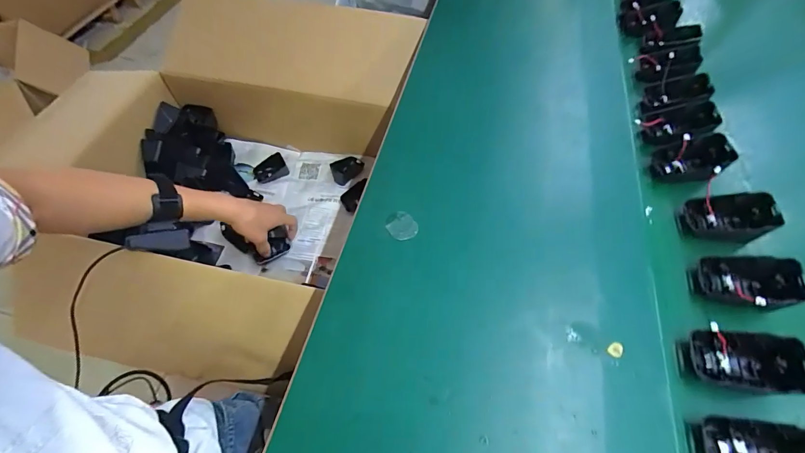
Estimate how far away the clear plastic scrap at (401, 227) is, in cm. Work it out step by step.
Edges: (385, 226), (418, 226)
Physical size ≈ 3.5 cm
Size in pixels = 418 − 385 = 33 px
Focal length ≈ 360 px
Distance from the camera = focal length × physical size / size in pixels = 360 × 3.5 / 33 = 38.2 cm
